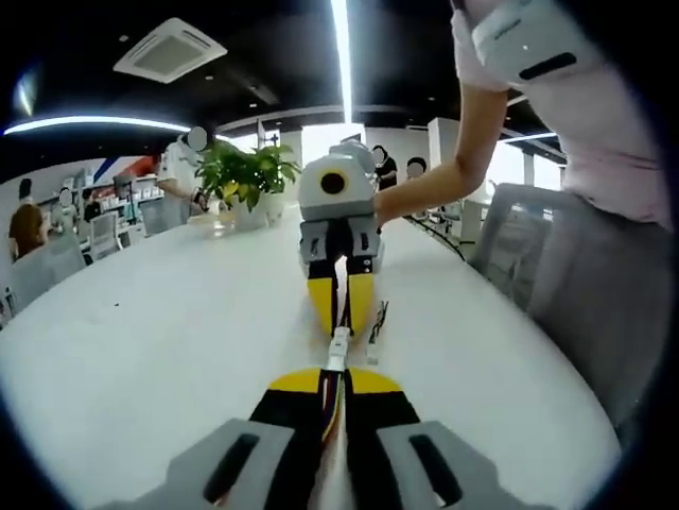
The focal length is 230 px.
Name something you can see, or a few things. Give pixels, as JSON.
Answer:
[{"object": "cable", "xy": [333, 402]}, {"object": "white table", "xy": [138, 351]}]

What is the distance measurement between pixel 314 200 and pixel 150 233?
2.77 metres

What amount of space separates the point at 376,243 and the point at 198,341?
20.1 cm

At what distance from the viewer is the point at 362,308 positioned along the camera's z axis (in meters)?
0.16

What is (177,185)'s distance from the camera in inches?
40.28

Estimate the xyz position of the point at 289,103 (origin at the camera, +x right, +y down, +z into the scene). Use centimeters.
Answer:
(-112.5, -362.2, 402.5)

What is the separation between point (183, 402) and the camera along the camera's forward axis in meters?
0.11

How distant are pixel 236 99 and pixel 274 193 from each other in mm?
4581

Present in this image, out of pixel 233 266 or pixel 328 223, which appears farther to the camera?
pixel 233 266

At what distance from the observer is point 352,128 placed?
4.83 meters

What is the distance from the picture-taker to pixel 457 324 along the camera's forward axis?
0.20m

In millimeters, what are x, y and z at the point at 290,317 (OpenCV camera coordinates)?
(-52, 57, 231)

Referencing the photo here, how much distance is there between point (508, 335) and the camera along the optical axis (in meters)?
0.17

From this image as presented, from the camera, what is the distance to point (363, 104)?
13.548ft

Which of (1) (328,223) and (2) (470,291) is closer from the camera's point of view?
(1) (328,223)

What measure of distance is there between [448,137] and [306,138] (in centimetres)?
348.4

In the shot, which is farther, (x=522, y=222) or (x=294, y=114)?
(x=294, y=114)

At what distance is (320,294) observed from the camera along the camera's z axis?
169 mm
